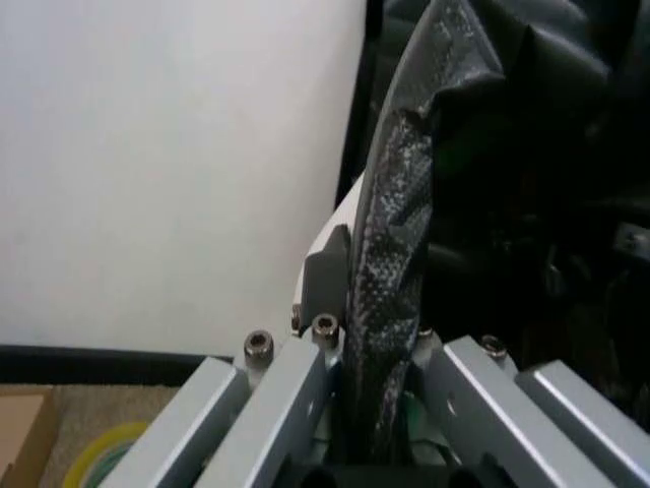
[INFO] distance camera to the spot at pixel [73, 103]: 34 centimetres
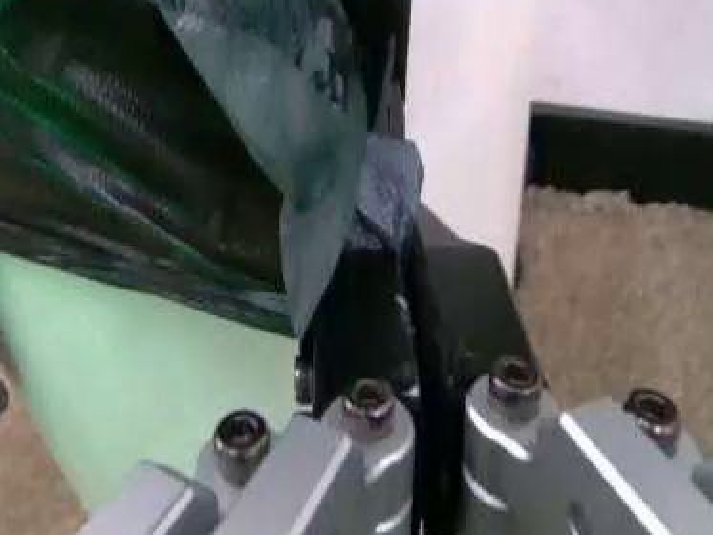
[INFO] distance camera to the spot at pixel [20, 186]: 12 centimetres
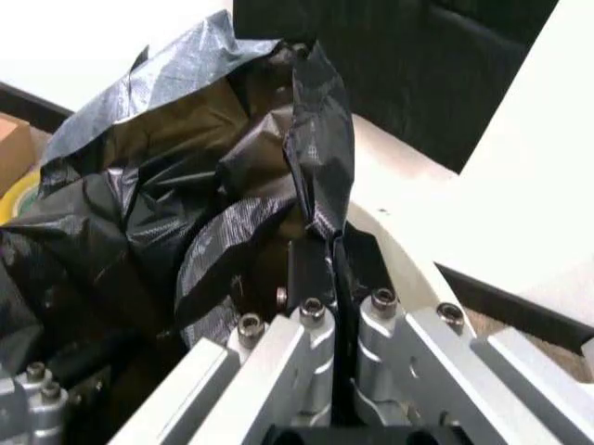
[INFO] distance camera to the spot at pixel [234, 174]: 16 centimetres
